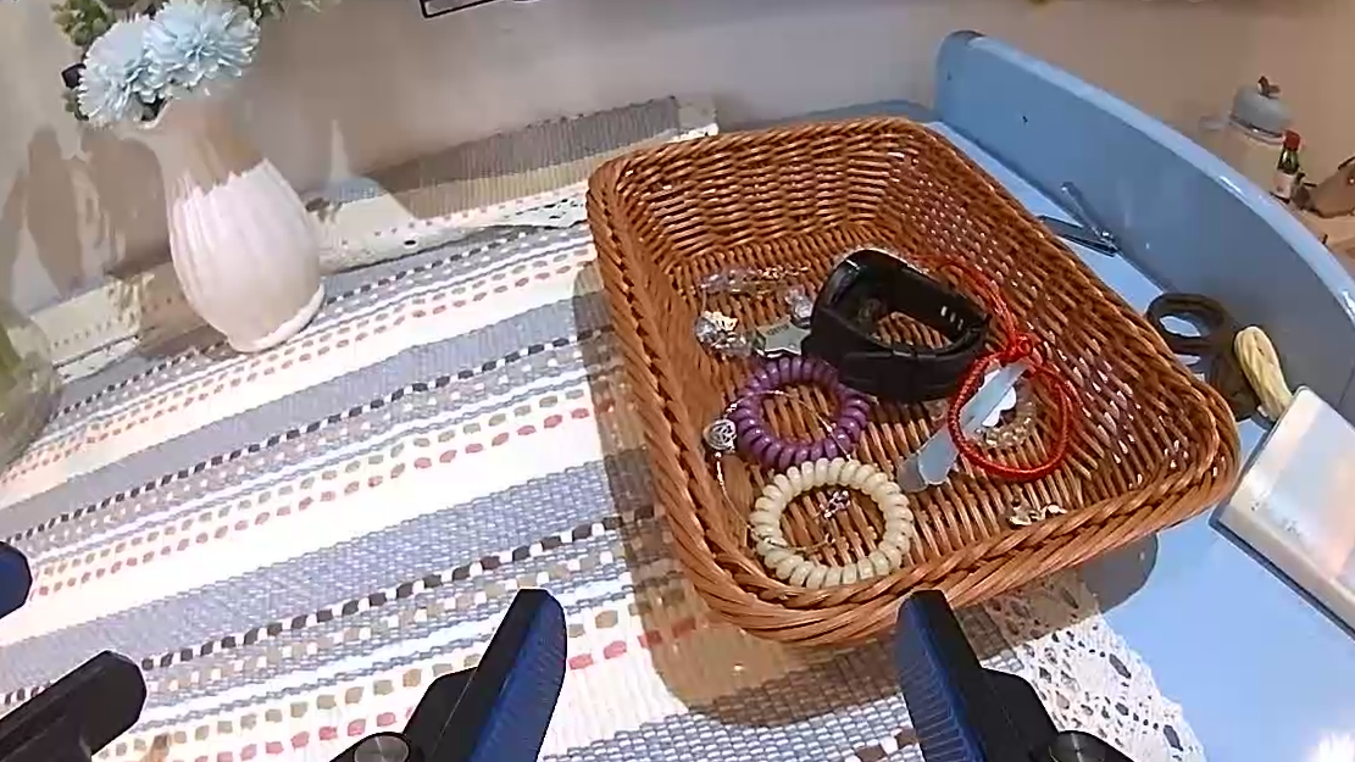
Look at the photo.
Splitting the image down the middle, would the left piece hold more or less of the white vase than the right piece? more
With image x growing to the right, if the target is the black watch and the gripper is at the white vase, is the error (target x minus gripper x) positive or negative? positive
